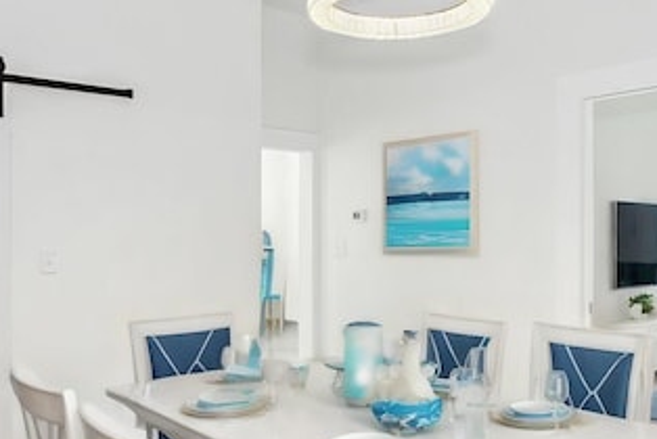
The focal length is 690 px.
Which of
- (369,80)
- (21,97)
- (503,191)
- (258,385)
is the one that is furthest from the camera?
(369,80)

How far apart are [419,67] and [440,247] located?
119cm

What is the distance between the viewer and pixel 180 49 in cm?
386

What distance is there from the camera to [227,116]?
4.04 metres

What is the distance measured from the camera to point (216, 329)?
3.09m

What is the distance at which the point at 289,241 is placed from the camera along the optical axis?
28.2 ft

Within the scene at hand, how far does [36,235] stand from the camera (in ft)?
10.9

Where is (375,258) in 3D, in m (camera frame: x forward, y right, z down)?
(4.88, 0.34, 0.28)

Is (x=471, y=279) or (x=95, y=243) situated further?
(x=471, y=279)

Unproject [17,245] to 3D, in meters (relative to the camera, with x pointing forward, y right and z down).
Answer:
(3.27, -1.46, 0.13)

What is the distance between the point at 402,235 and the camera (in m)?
4.63

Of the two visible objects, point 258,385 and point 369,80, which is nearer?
point 258,385

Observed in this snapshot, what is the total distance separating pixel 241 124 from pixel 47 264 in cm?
137

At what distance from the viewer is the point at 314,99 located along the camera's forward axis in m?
5.29

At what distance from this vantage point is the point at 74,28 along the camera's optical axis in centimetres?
348

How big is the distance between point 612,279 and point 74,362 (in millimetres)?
4532

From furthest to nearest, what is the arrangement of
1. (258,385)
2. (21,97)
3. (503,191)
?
(503,191), (21,97), (258,385)

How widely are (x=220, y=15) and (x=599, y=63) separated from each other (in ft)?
6.91

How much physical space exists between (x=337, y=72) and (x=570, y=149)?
6.89 ft

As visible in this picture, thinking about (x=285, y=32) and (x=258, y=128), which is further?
(x=285, y=32)

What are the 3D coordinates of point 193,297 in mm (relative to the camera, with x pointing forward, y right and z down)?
(3878, -758, 445)

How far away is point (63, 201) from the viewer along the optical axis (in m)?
3.41

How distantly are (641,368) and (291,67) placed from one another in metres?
3.56
